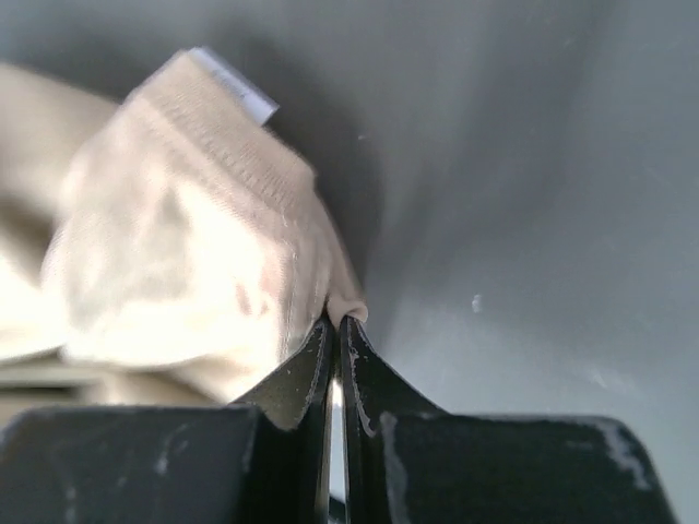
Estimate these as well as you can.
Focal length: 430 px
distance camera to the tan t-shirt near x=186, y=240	5 inches
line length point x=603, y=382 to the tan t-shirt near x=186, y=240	5 inches
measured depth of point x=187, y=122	5 inches
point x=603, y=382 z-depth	5 inches
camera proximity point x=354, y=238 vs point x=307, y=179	point x=307, y=179
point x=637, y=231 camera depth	4 inches
